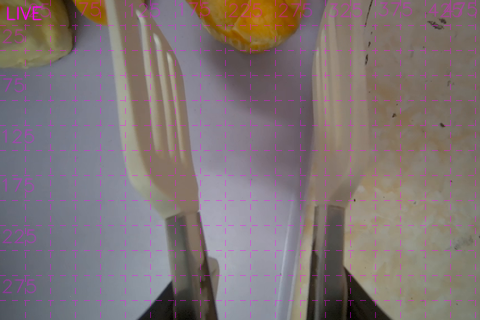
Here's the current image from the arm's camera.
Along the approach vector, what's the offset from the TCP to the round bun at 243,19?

About 7.2 centimetres.

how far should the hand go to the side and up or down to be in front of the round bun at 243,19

Left 0.8 centimetres, up 10.5 centimetres.

